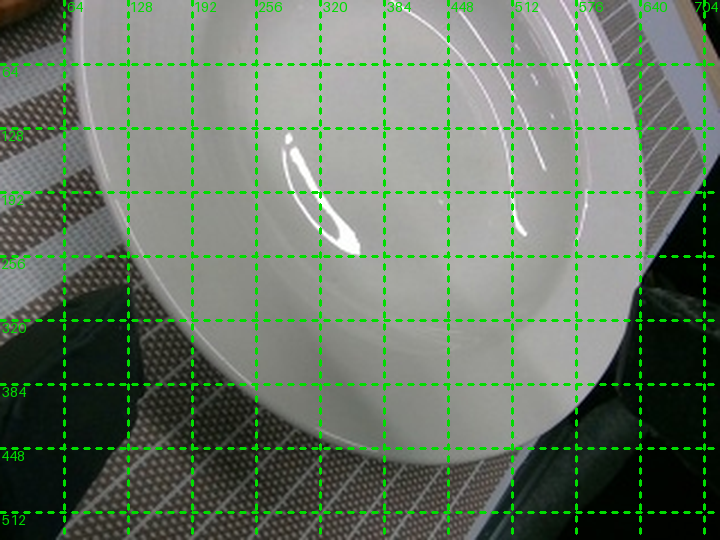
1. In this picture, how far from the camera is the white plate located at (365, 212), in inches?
Roughly 6.6 inches.
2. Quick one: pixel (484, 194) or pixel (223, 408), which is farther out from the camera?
Pixel (484, 194).
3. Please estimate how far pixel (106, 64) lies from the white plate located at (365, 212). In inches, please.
Roughly 3.5 inches.
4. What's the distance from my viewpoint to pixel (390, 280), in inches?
Roughly 6.6 inches.
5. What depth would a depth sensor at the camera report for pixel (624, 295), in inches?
Roughly 7.5 inches.
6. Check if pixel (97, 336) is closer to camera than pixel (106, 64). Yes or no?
Yes.
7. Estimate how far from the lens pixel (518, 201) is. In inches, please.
Roughly 7.9 inches.
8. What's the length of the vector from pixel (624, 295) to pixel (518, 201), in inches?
Roughly 2.1 inches.
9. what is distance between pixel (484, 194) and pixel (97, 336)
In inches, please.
Roughly 6.2 inches.
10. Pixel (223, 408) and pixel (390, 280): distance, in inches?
Roughly 2.7 inches.
